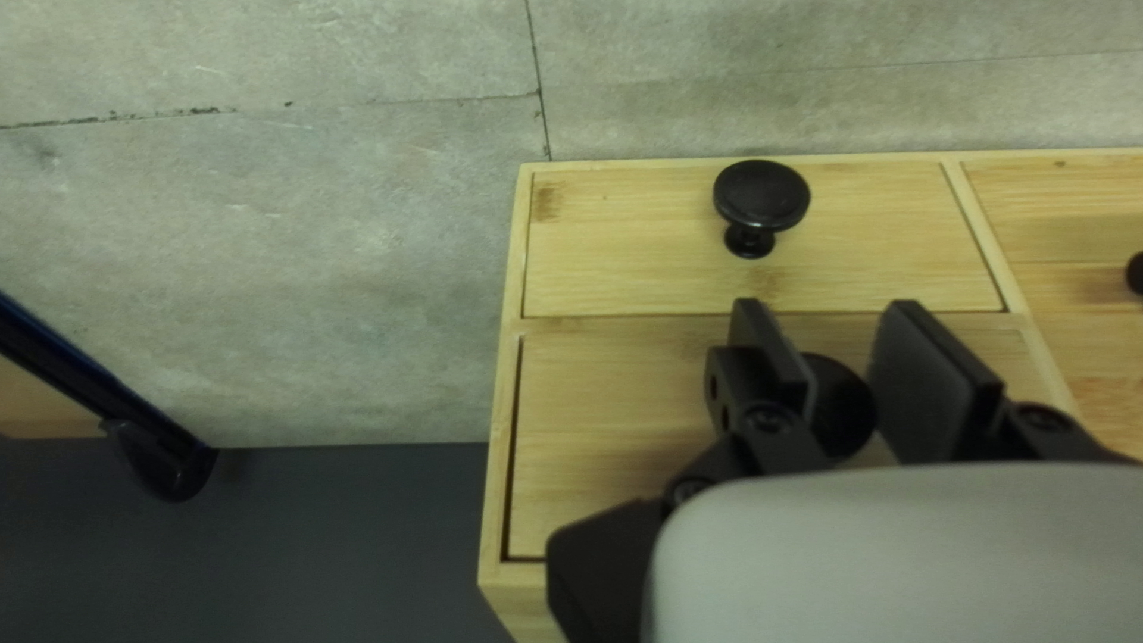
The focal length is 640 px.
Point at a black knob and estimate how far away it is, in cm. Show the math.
Position in the image: (759, 188)
Edge pixels: (722, 171), (783, 230)
Span in the image = √((783 − 722)² + (230 − 171)²) = 85 px
Physical span ≈ 3.0 cm
Distance from the camera = focal length × physical span / span in the image = 640 × 3.0 / 85 = 22.6 cm
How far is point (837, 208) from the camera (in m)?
0.23
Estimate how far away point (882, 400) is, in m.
0.15
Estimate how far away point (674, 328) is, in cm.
19.9
